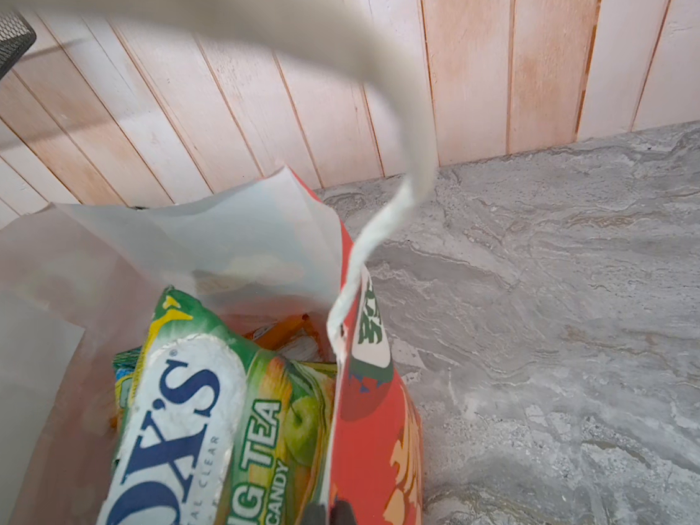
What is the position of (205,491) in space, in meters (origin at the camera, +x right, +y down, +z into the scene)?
(-0.044, 0.065, 0.119)

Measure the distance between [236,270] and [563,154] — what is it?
0.396m

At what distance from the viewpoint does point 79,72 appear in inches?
17.06

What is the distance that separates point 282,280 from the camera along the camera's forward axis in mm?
189

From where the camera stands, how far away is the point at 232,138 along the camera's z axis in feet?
1.582

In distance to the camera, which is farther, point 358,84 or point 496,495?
point 358,84

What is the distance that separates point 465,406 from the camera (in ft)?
1.097

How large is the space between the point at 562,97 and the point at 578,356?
0.238 meters

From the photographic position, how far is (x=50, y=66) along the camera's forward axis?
0.430 metres

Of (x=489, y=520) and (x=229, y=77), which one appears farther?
(x=229, y=77)

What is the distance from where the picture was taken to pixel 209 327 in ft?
0.478

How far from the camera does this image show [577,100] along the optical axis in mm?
427

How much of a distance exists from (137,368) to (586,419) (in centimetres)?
30.8

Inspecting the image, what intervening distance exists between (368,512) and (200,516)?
0.049 m

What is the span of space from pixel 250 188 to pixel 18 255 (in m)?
0.113

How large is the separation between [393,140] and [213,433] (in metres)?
0.398

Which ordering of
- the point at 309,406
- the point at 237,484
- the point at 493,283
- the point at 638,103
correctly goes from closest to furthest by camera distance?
the point at 237,484
the point at 309,406
the point at 493,283
the point at 638,103

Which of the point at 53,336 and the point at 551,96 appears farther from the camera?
the point at 551,96

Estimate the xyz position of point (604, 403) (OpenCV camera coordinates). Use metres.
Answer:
(0.185, 0.098, 0.311)

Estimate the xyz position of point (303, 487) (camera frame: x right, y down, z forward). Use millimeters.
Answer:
(-17, 73, 138)

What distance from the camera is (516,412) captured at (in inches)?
12.68

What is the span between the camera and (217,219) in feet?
0.525

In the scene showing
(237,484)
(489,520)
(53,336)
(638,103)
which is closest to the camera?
(237,484)
